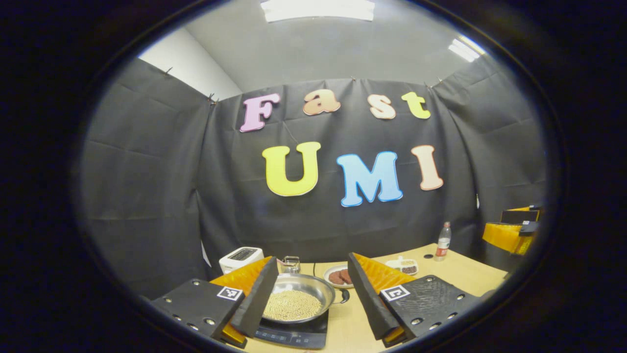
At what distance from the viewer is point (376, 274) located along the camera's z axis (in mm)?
92

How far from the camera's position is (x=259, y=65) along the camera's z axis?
171.8 centimetres

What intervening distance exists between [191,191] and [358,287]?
1.129 m

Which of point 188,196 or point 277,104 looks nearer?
point 188,196

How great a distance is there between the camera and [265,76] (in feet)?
6.526

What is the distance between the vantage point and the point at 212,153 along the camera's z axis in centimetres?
95.6

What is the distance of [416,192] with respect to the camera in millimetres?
827

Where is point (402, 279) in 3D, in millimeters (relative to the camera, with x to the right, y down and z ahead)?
(62, 79, 75)

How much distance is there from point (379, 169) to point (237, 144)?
0.950 m

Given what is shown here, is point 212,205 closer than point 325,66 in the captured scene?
Yes

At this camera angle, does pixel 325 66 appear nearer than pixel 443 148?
No

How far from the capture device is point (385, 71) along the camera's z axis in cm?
172.4

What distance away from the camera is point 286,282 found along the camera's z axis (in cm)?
48.7

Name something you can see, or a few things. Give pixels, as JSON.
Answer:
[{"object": "induction cooktop", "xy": [293, 335]}]

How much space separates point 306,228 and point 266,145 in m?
0.637

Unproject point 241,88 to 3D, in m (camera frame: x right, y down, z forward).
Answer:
(-1.317, -1.890, 2.163)

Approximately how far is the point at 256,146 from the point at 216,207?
540mm

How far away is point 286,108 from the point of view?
101.7cm
